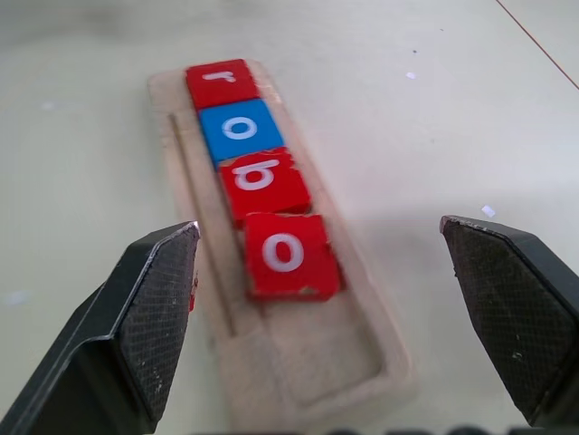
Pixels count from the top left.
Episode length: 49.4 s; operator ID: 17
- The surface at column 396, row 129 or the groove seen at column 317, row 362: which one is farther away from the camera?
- The surface at column 396, row 129 is further away.
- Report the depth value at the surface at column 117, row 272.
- Somewhere near 68mm.
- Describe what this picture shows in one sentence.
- Three red blocks and one blue block, each marked with a white letter, sit in a row in a pale wooden tray between two black gripper fingers.
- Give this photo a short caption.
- Lettered blocks in a wooden tray
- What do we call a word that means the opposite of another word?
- It is called an antonym.
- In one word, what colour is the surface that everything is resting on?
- White
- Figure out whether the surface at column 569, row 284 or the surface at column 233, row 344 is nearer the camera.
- The surface at column 569, row 284 is nearer the lens.
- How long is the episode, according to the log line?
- The episode is 49.4 s long.
